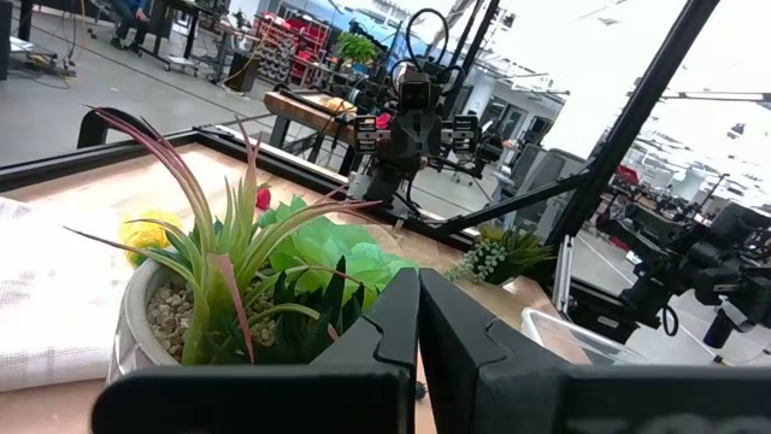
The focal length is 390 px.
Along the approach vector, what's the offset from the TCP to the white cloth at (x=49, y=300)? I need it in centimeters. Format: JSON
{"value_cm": 13}
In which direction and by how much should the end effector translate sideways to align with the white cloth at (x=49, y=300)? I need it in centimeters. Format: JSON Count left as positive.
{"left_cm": 24}
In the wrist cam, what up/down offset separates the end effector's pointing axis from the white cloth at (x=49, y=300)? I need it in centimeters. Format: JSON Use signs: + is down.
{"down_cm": 9}
